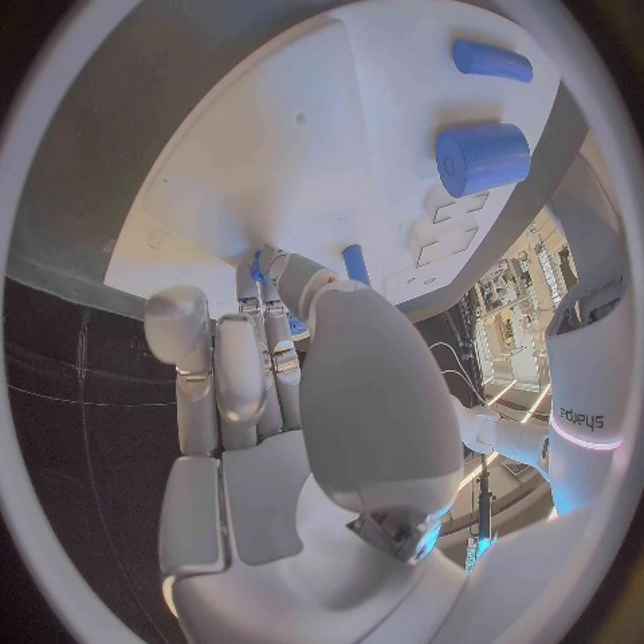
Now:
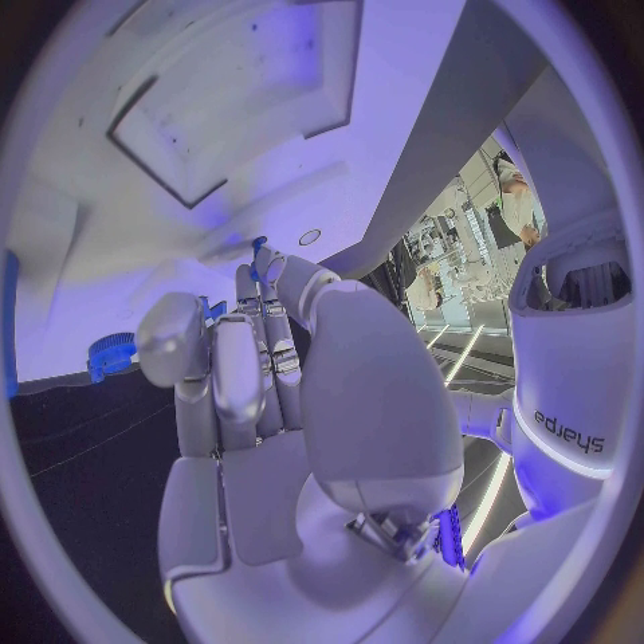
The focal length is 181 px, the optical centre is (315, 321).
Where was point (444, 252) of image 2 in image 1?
[517, 298]
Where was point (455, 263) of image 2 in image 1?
[527, 310]
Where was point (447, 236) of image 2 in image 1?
[520, 281]
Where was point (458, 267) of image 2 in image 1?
[530, 315]
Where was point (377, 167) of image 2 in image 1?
[468, 249]
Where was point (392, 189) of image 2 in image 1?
[473, 257]
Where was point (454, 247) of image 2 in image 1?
[527, 293]
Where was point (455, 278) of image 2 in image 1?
[527, 327]
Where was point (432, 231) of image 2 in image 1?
[506, 274]
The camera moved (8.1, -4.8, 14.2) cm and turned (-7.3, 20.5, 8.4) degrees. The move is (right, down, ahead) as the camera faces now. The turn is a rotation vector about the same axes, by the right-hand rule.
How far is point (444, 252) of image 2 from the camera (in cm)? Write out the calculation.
Same point in image 1: (517, 298)
Lens distortion: too large to triangulate
Estimated depth ≈ 283.9 cm
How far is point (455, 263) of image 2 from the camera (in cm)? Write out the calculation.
Same point in image 1: (527, 310)
Lens distortion: too large to triangulate
Estimated depth ≈ 272.0 cm
